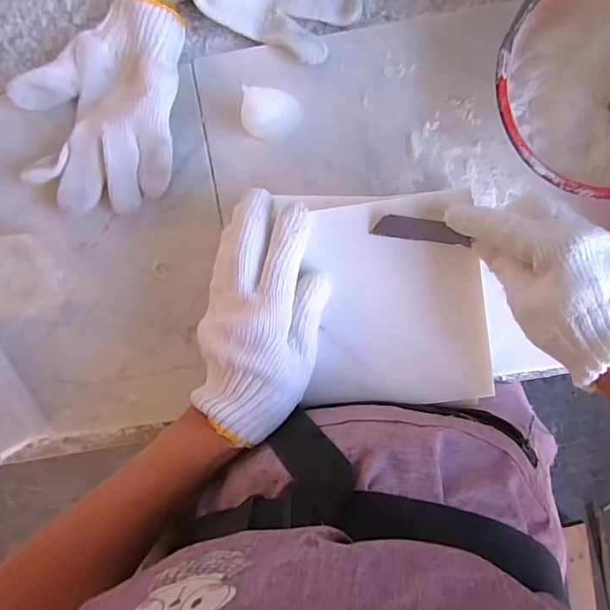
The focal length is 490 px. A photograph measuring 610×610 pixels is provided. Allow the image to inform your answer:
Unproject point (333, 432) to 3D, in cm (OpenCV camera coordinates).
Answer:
(2.1, 8.3, 32.1)

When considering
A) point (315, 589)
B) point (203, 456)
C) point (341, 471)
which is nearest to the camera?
point (315, 589)

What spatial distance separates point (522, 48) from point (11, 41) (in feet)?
1.385

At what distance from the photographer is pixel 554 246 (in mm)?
267

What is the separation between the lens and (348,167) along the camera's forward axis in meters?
0.407

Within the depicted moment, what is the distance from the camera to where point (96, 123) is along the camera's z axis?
403 millimetres

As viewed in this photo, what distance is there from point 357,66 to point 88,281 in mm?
295

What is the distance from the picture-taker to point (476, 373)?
0.345 meters

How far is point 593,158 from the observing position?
1.138ft

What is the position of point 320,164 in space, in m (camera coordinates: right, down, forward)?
(0.015, -0.120, 0.412)

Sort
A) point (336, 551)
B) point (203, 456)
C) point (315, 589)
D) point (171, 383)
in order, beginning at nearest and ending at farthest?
point (315, 589) → point (336, 551) → point (203, 456) → point (171, 383)

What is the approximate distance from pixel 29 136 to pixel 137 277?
5.90 inches

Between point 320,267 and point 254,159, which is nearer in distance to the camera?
point 320,267

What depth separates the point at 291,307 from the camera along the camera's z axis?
0.336 meters

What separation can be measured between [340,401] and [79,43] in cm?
34.8

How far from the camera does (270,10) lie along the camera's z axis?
1.304 ft

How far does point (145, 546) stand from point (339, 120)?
13.38 inches

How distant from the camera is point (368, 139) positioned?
0.399 m

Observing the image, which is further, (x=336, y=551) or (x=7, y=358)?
(x=7, y=358)

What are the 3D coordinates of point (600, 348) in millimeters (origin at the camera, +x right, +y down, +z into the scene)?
(170, 25, 260)

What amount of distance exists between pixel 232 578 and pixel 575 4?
1.377ft

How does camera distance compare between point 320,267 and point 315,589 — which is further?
point 320,267

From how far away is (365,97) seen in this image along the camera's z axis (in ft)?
1.291
